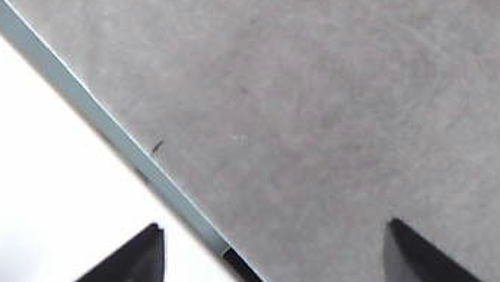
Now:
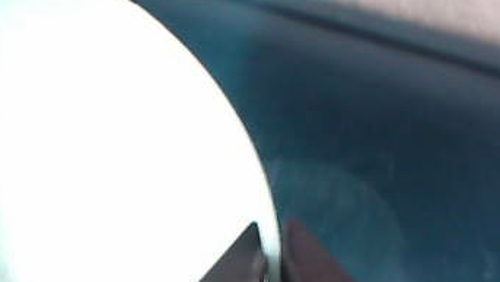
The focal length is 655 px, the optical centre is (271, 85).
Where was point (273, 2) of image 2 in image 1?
out of view
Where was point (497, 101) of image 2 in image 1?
out of view
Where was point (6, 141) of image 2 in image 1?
out of view
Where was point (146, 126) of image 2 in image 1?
out of view
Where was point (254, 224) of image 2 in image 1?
moved
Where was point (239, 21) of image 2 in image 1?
out of view
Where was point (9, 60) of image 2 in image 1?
out of view
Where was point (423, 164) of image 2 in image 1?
out of view
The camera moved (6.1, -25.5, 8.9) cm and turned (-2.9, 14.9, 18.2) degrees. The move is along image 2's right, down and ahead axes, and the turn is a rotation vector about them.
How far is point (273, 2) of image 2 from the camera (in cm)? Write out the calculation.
Same point in image 1: out of view, so can't triangulate
Estimated depth ≈ 29.0 cm
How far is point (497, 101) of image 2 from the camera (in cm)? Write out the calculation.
Same point in image 1: out of view, so can't triangulate
Estimated depth ≈ 26.0 cm
